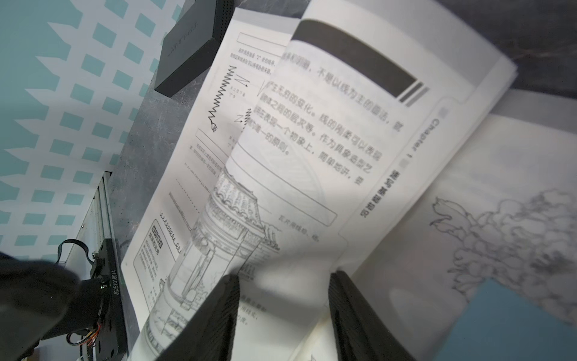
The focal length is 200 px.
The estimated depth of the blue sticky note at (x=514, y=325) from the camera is 7.8 cm.
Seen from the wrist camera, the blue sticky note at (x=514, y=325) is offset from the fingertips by 8.9 cm right.
